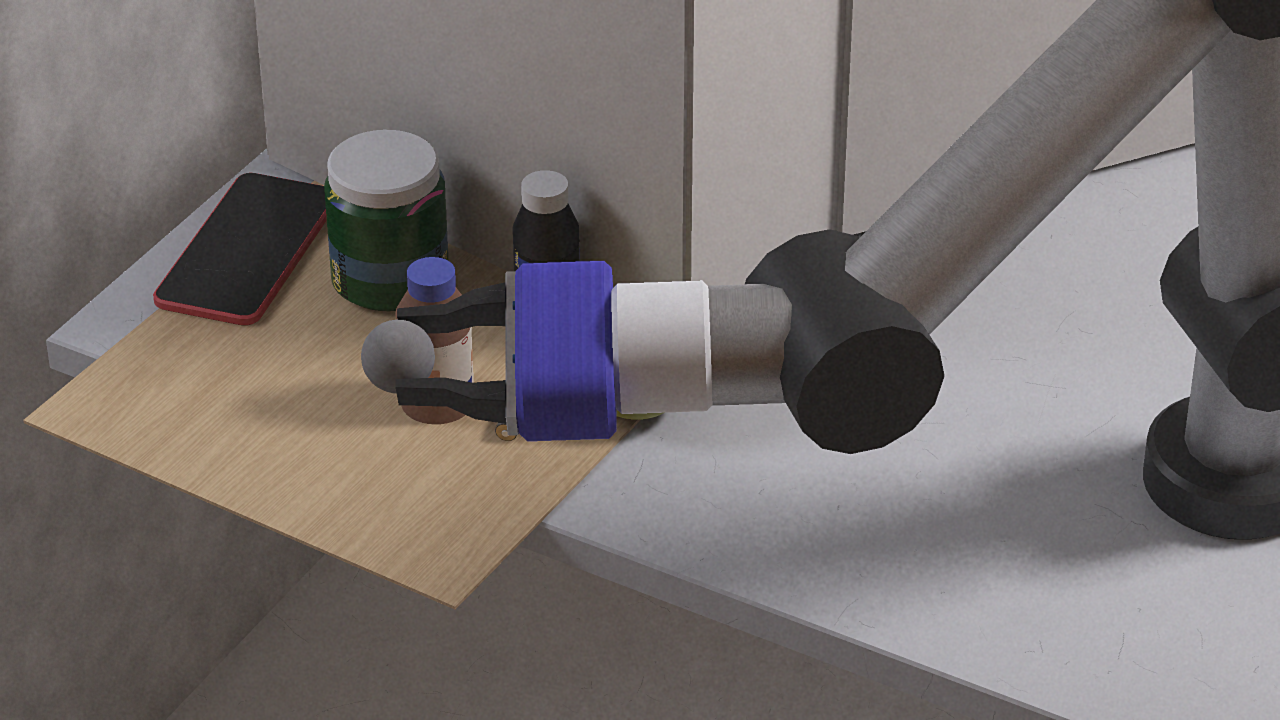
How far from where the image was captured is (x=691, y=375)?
5.637 feet

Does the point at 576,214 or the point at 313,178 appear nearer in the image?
the point at 576,214

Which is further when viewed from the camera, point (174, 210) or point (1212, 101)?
point (174, 210)

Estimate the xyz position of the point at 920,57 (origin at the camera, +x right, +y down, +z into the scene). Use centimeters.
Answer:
(18.7, -20.1, 215.9)

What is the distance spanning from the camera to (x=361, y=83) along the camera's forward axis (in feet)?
7.20

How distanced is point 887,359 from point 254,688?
61.38 inches

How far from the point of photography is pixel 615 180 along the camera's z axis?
2084mm

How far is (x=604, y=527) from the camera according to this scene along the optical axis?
1996 millimetres

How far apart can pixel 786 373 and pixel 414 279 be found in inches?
14.86

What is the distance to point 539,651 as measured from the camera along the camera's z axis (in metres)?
3.19

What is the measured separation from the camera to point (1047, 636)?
6.296ft

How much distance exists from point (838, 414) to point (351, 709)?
1489mm

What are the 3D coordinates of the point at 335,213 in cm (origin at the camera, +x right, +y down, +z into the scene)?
(-19.9, -9.6, 212.5)

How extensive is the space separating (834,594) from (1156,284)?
0.39 meters

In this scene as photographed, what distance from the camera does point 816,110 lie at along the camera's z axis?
7.025 ft

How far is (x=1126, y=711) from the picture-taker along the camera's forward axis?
1.87 m

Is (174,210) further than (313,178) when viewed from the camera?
Yes
